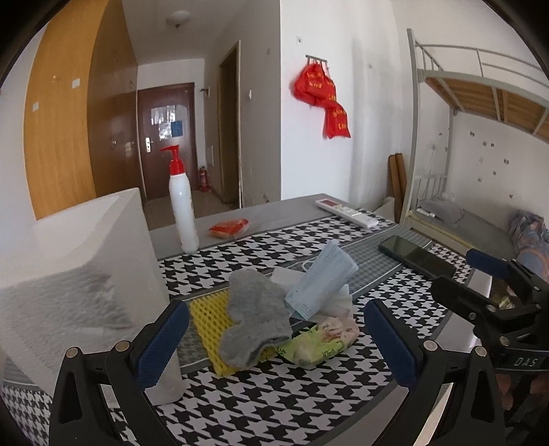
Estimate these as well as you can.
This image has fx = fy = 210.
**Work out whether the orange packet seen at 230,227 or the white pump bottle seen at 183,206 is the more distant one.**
the orange packet

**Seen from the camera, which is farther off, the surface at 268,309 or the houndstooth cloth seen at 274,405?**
the surface at 268,309

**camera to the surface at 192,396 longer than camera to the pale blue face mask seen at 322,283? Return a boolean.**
false

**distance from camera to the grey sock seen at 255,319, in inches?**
around 8.6 inches

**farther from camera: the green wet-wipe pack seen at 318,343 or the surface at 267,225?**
the surface at 267,225

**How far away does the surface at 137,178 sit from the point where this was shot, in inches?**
around 101.9 inches

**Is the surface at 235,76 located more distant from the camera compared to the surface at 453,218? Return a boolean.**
true

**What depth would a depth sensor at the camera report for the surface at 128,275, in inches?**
around 4.7 inches

